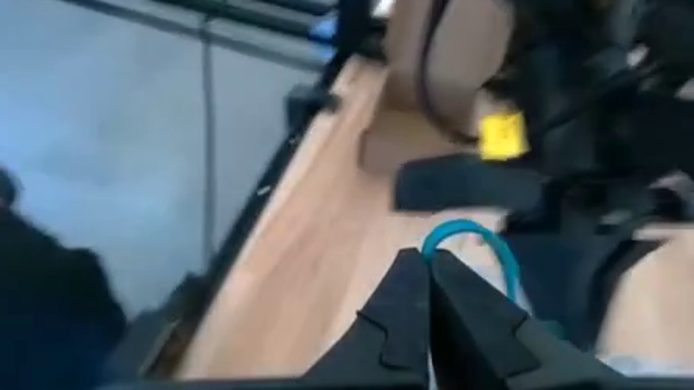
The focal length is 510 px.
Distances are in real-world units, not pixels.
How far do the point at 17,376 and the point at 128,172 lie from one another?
0.931 meters

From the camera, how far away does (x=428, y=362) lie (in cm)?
6.2

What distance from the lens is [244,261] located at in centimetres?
43.5

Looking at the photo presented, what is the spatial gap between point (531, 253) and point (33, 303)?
0.569 m

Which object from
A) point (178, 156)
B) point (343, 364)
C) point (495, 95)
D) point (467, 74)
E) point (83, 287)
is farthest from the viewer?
point (178, 156)

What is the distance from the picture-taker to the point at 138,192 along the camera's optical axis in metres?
1.406

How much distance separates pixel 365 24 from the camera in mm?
594

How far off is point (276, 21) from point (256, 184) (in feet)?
0.847

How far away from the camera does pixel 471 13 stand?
0.505 m

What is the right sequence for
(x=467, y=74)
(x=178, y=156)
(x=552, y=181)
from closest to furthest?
(x=552, y=181) → (x=467, y=74) → (x=178, y=156)

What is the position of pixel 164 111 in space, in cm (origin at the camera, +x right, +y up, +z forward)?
(-56.2, 25.9, 160.8)

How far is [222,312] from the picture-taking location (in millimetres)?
404

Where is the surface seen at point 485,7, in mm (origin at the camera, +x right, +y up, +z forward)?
(139, 188, 498)

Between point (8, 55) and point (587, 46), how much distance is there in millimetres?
1978

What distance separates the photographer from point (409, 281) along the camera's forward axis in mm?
87

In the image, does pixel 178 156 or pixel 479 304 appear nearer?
pixel 479 304

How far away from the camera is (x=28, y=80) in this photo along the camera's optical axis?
5.436ft

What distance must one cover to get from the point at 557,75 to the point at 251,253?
0.300 m

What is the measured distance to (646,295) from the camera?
0.435 meters

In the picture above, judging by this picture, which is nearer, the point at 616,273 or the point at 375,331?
the point at 375,331

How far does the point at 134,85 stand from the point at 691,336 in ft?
5.465

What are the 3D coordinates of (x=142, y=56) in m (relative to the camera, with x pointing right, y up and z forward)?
(-0.690, 0.469, 1.764)

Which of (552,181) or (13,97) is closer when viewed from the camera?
(552,181)
